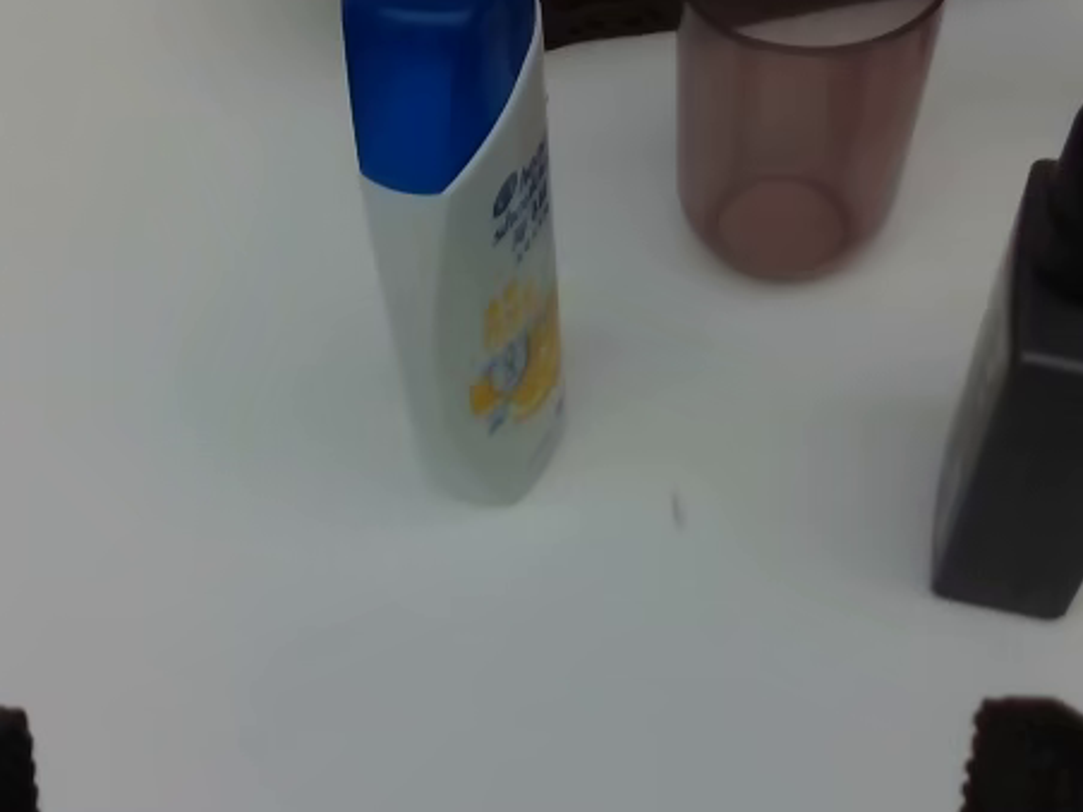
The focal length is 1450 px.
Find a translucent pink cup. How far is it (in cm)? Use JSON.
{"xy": [811, 77], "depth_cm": 37.6}
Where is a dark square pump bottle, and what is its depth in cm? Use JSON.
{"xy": [1074, 413], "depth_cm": 30.5}
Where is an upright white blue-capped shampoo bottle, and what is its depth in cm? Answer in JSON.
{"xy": [463, 197], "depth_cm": 32.0}
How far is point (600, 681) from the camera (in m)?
0.390
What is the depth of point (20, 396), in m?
0.458
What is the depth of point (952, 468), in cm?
38.3
